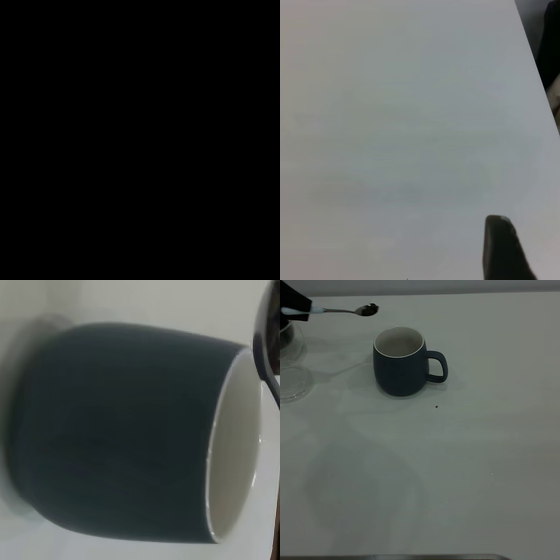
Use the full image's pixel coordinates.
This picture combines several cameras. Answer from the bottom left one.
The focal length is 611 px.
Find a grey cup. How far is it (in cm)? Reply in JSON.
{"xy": [126, 432], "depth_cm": 23.8}
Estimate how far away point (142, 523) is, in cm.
25.0
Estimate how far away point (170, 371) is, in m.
0.233
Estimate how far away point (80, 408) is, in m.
0.248
